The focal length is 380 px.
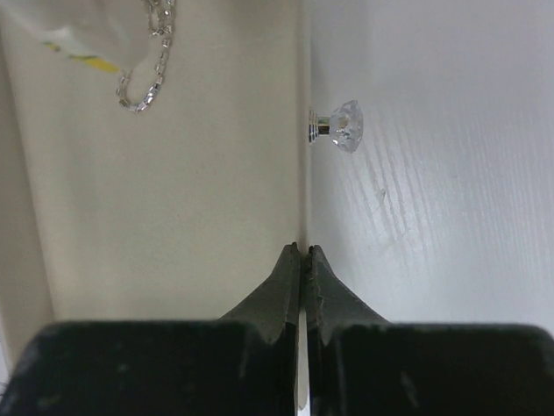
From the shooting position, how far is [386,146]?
0.644ft

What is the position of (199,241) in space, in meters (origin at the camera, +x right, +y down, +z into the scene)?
(-0.035, 0.015, 0.176)

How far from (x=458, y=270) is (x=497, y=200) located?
1.76 inches

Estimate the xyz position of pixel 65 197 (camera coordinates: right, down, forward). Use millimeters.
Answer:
(-96, -5, 179)

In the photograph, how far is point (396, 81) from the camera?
7.41 inches

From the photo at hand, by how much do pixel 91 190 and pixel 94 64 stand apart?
0.176 ft

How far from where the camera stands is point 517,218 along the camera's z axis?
0.197 metres

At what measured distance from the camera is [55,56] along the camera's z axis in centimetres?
16.7

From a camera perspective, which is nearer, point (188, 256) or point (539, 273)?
point (188, 256)

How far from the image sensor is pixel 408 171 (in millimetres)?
198

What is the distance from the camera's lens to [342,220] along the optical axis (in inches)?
8.21

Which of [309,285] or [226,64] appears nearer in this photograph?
[309,285]

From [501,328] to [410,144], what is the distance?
175mm

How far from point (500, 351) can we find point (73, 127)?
0.183m

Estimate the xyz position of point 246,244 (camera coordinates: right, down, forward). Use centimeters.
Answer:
(-1.3, 1.7, 17.4)

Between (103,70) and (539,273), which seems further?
(539,273)

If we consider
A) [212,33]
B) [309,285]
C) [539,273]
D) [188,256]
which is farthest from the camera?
[539,273]

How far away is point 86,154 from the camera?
6.83 inches

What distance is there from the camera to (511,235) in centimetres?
19.9

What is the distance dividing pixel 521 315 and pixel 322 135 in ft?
0.513

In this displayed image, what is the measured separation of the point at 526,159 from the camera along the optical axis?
0.189 m

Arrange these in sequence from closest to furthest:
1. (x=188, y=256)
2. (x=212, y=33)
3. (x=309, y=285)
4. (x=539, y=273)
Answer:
(x=309, y=285) → (x=212, y=33) → (x=188, y=256) → (x=539, y=273)

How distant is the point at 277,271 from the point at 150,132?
9.3cm
